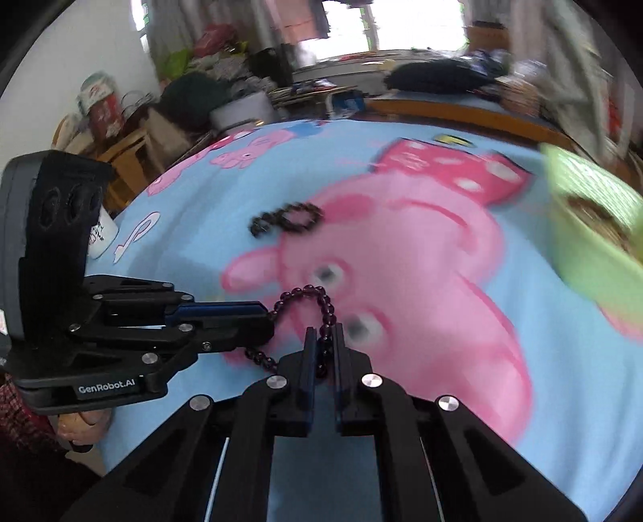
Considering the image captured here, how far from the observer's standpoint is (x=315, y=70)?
1.522 metres

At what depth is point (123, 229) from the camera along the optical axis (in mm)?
345

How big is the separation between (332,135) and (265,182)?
0.561ft

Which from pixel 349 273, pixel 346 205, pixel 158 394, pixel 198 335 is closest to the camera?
pixel 158 394

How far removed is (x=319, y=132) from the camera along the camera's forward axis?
15.61 inches

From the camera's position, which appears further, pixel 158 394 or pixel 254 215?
pixel 254 215

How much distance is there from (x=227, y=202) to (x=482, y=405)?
303mm

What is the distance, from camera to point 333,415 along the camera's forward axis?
10.3 centimetres

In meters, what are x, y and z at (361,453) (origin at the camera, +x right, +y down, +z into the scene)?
(0.017, 0.080, 0.088)

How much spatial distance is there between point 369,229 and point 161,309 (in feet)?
0.502

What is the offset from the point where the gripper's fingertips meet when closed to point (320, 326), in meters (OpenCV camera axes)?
(-0.003, -0.007, 0.007)

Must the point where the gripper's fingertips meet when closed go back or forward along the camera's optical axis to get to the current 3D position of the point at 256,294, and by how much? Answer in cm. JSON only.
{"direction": "forward", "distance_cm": 3.5}

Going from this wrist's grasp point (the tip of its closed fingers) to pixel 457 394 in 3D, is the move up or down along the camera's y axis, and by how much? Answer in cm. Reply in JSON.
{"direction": "down", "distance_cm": 2.0}

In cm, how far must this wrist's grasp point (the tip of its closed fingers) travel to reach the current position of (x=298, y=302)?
3.3

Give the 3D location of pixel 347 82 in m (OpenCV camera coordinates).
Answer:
(0.195, -1.545, 1.542)

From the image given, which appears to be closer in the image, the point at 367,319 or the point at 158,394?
the point at 158,394

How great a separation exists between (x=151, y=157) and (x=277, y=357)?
163.3 centimetres

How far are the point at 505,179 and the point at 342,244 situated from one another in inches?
7.89

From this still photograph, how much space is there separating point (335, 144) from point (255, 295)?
275 mm

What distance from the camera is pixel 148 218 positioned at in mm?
327

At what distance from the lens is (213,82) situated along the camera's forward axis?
3.988ft

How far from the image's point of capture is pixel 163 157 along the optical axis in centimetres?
121.2

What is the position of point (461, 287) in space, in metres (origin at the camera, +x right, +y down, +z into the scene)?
(0.082, 0.008, 0.130)

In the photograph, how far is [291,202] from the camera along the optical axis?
235 millimetres

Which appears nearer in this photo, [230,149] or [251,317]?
[251,317]

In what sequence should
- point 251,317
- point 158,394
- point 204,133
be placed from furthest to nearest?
1. point 204,133
2. point 251,317
3. point 158,394

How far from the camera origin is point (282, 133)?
42.9 cm
